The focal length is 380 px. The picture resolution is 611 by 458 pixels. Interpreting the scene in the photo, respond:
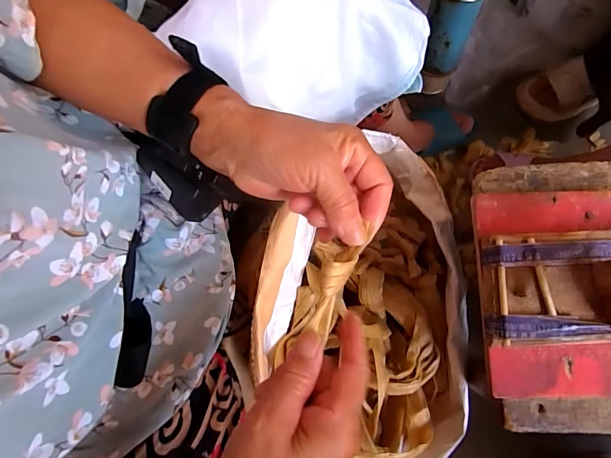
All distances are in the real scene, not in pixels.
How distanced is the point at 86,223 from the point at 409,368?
344 millimetres

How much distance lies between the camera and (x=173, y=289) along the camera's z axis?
342 mm

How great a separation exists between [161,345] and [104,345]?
0.050 m

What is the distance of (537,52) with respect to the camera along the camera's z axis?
2.215 ft

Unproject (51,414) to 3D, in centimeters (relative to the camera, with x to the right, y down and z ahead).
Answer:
(-16.1, 11.9, 26.3)

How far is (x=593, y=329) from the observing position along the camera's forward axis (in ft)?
0.876

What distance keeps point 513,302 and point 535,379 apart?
6.5 centimetres

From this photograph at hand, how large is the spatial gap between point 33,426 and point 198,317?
5.19 inches

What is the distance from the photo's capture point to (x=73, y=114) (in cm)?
33.6

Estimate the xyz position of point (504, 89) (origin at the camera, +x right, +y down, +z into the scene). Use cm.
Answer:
(41.6, -29.3, 76.0)

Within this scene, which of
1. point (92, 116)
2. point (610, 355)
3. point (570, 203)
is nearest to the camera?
point (610, 355)

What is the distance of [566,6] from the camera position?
2.140ft

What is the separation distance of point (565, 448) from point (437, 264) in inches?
19.45

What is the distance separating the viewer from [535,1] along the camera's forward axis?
0.705m

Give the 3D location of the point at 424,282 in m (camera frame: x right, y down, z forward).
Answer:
(0.145, 0.066, 0.453)

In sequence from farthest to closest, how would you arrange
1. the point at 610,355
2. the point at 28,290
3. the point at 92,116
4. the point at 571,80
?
the point at 571,80 → the point at 92,116 → the point at 610,355 → the point at 28,290

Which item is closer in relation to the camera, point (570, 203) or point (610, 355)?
point (610, 355)

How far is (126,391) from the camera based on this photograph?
0.326 meters

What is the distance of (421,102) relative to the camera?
800 millimetres

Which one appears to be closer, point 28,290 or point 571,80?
point 28,290

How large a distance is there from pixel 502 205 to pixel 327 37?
0.776ft

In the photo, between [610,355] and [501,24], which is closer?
[610,355]

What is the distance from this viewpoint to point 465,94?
740mm
